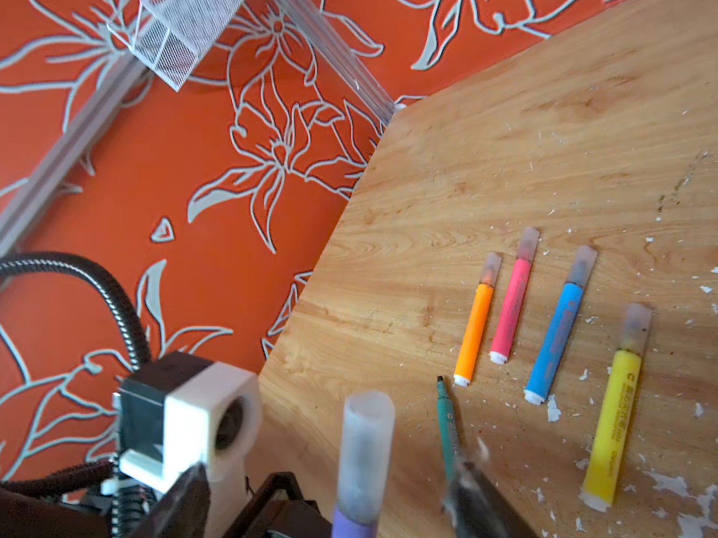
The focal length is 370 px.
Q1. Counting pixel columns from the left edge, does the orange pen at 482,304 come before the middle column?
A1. no

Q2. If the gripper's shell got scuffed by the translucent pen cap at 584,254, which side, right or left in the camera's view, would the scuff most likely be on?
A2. right

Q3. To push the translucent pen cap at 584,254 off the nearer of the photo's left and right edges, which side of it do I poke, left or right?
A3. left

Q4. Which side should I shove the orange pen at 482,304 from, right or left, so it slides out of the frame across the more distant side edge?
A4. right

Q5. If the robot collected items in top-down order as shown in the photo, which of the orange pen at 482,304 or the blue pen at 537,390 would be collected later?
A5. the blue pen

